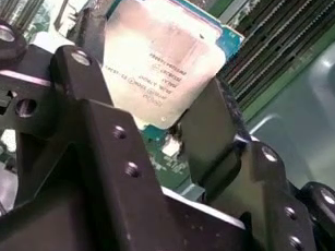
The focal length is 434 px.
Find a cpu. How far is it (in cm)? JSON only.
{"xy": [169, 50], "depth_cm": 15.0}
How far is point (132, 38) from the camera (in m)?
0.15
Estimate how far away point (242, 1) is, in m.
0.21
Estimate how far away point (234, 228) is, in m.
0.09
